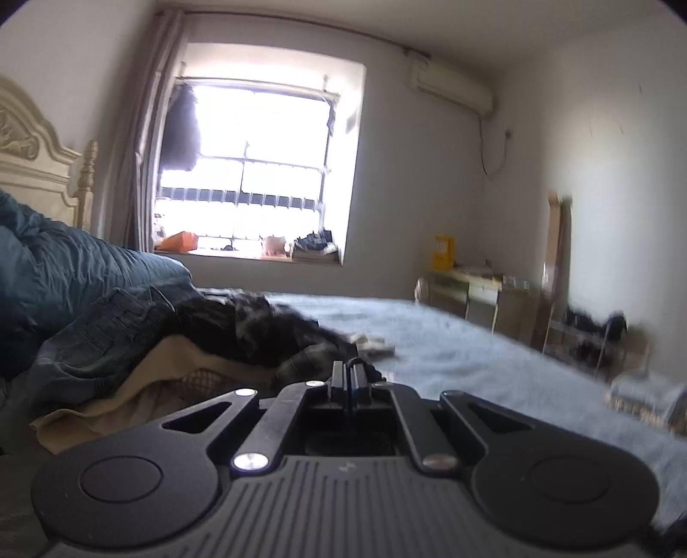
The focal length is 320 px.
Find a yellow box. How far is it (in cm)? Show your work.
Location: (445, 252)
Edges: (442, 271), (445, 236)
Size in the image = sqrt((445 - 442)^2 + (271 - 236)^2) = 35 px
Physical size: about 26.7 cm
Depth = focal length * physical size / size in the image = 320 * 26.7 / 35 = 244.1 cm
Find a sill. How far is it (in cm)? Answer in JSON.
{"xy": [258, 254], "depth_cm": 235.3}
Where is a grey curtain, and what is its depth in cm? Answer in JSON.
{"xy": [148, 129], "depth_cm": 172.0}
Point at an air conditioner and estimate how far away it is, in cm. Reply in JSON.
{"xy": [451, 88], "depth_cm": 217.1}
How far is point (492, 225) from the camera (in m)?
2.44
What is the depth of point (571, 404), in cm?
58.6
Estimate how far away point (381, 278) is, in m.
2.43
